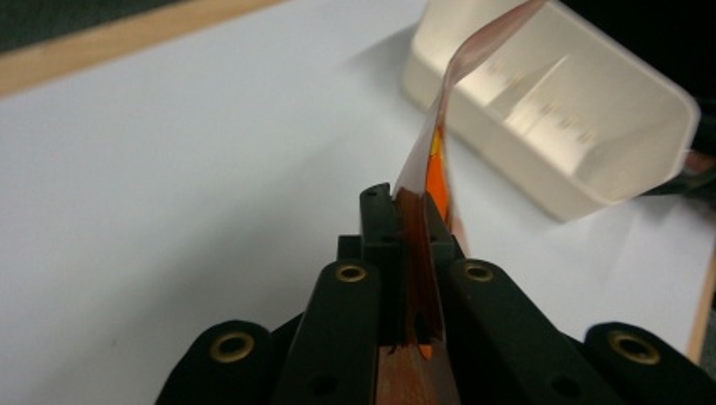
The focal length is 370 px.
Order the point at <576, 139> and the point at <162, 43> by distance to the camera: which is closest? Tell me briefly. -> The point at <162, 43>, I think.
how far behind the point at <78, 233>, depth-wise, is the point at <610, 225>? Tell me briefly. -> The point at <610, 225> is 126 millimetres farther back.
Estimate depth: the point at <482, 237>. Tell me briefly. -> About 309 millimetres from the camera.
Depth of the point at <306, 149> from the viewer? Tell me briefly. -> Looks like 307 millimetres.
